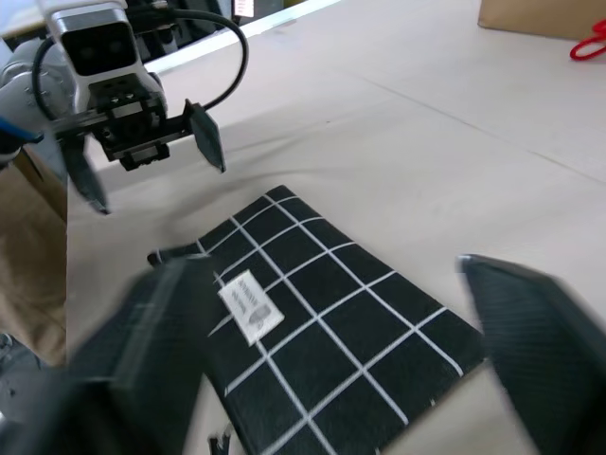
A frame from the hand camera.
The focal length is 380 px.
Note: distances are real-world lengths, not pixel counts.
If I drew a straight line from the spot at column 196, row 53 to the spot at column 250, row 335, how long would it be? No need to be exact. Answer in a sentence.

The distance of the spot at column 196, row 53 from the spot at column 250, row 335 is about 679 mm.

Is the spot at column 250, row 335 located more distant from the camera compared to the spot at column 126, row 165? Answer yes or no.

No.

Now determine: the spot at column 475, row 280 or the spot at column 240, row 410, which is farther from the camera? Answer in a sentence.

Between the spot at column 475, row 280 and the spot at column 240, row 410, the one lying at greater depth is the spot at column 240, row 410.

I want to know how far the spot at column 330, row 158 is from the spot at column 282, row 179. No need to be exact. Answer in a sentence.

In the real scene, the spot at column 330, row 158 and the spot at column 282, row 179 are separated by 50 mm, point to point.

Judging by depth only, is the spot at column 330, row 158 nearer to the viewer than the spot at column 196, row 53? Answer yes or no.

Yes.

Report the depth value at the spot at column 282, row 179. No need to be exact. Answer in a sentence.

The depth at the spot at column 282, row 179 is 350 mm.

